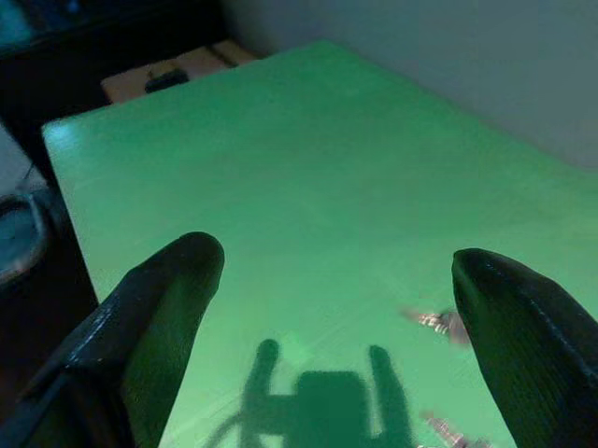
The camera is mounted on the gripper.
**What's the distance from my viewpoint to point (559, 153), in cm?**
41.3 centimeters

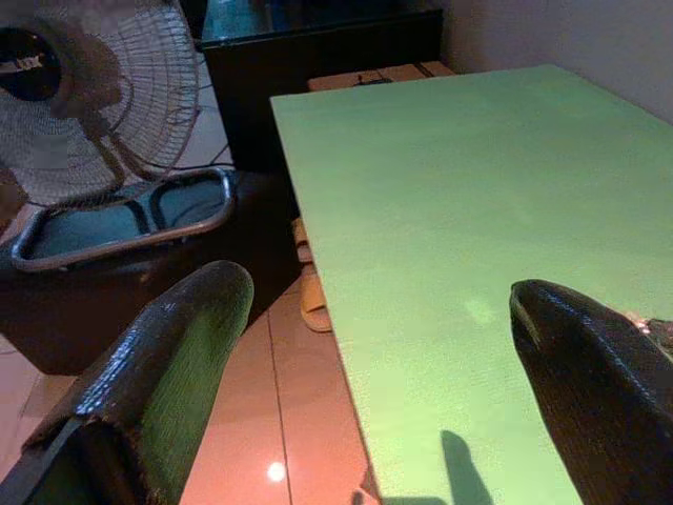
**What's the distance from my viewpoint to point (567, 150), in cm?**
47.4 centimeters

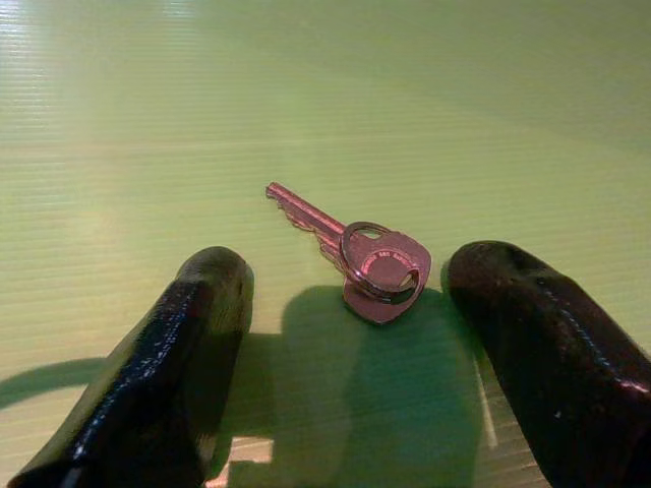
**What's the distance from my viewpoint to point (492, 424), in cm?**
9.7 centimeters

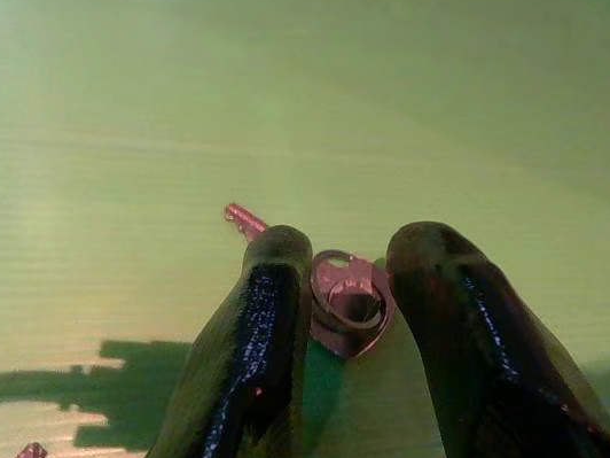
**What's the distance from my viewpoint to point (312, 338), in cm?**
11.9 centimeters

